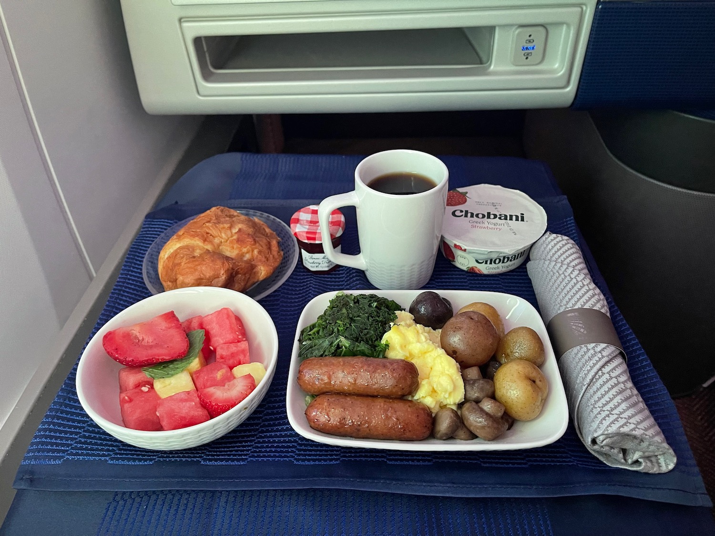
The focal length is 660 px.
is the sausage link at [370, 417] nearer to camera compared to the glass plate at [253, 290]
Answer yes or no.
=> yes
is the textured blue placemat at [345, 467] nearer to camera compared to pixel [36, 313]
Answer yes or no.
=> yes
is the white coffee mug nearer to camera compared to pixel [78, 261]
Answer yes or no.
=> yes
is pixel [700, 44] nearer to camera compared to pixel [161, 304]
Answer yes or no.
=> no
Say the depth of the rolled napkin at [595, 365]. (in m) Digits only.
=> 0.466
